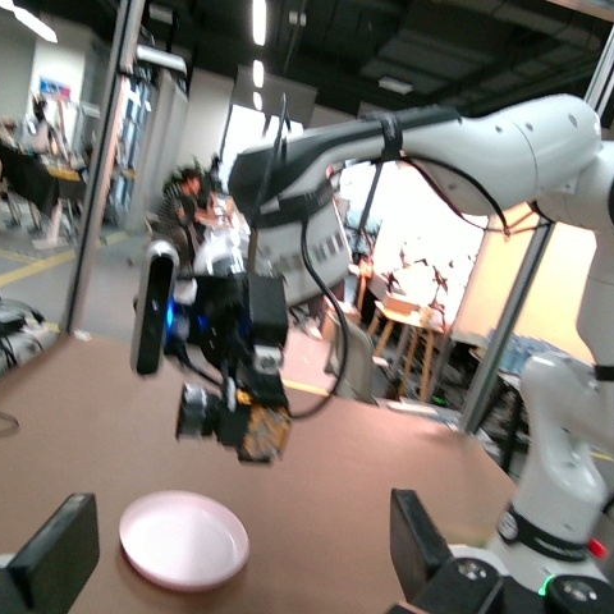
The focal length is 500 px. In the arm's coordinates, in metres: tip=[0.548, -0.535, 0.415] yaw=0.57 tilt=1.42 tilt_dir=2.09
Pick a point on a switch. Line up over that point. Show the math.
Switch: at (234, 421)
Going straight down, the gripper lands: below the picture
Error right in the picture ≈ -0.002 m
Error up in the picture ≈ 0.242 m
Picture right, in the arm's axes = (cos(yaw), sin(yaw)) = (cos(0.57), sin(0.57)) = (0.842, 0.540)
Picture up, in the arm's axes = (-sin(yaw), cos(yaw)) = (-0.540, 0.842)
Move = error right × picture right + error up × picture up = -0.002 × (0.842, 0.540) + 0.242 × (-0.540, 0.842) = (-0.132, 0.203) m
Target = tip + move = (0.548, -0.535) + (-0.132, 0.203) = (0.416, -0.332) m
Length of the move = √((-0.132)² + 0.203²) = 0.242 m
Already lined up (within 0.02 m)? 0.242 ≥ 0.02, so no
